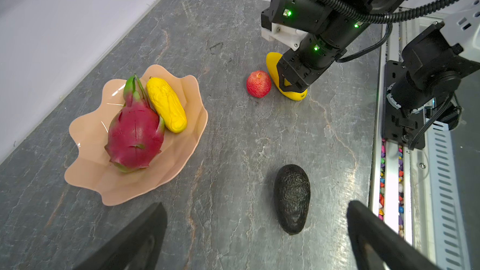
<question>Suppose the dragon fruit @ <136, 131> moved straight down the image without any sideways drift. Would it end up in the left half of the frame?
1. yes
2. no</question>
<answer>1.</answer>
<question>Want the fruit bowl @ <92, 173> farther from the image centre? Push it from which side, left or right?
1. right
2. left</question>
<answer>1.</answer>
